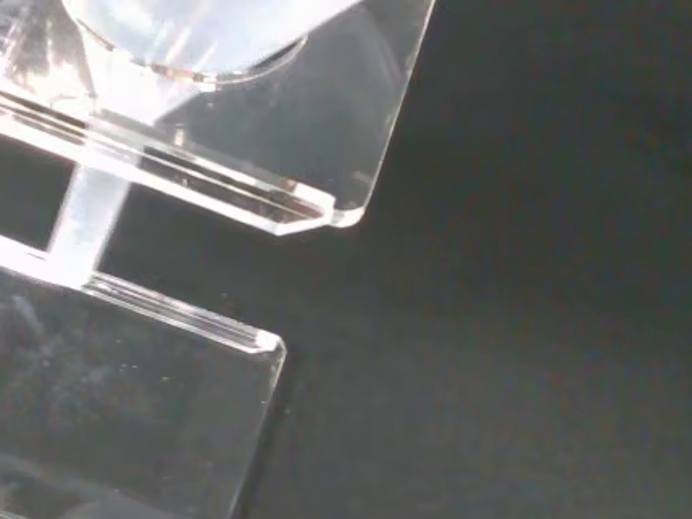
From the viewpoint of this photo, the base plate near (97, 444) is 0.31m away.
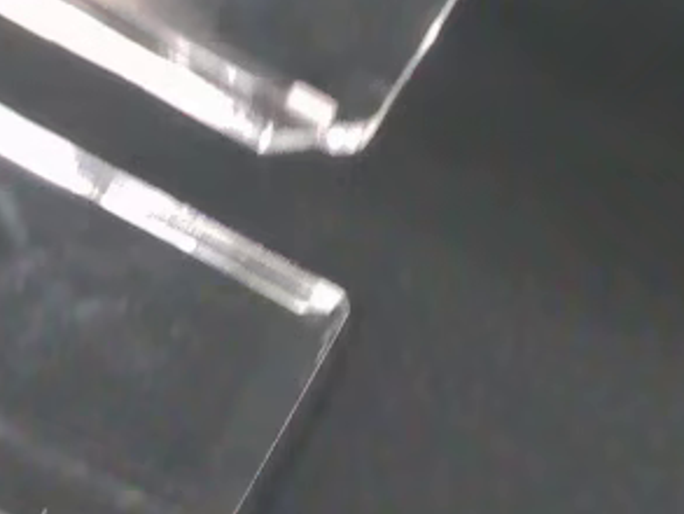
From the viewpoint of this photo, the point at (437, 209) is 0.39m away.
